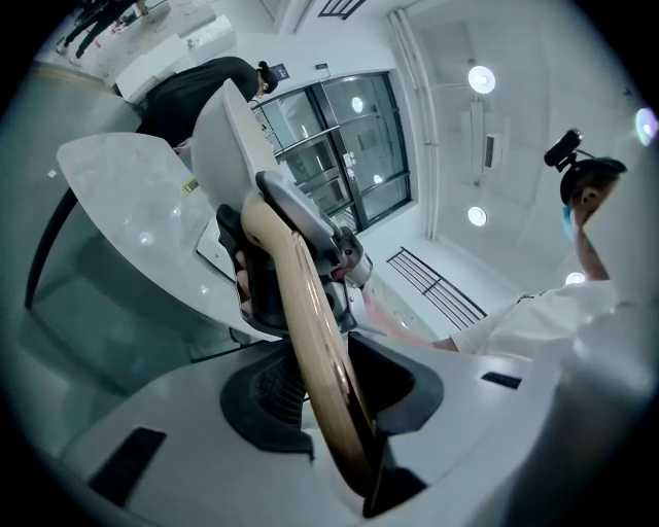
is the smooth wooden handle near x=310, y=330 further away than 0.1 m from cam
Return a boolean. false
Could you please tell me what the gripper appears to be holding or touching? A long, smooth, beige handle-like object.
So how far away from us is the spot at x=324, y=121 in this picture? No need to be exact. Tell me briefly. The camera is separated from the spot at x=324, y=121 by 2.3 m.
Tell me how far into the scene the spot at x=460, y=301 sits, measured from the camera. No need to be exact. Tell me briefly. The range from the camera to the spot at x=460, y=301 is 3.1 m.
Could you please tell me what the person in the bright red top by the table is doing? That person's top is black, not red; they are leaning forward.
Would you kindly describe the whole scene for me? This is a fisheye view of a bright indoor room with white walls, round ceiling lights and dark-framed glass panels. Gripper hardware fills the middle of the view, next to a pale table. Other people are nearby, including one at the right wearing a face mask and something mounted on their head.
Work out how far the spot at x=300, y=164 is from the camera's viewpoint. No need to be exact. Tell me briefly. The spot at x=300, y=164 has a depth from the camera of 2.7 m.
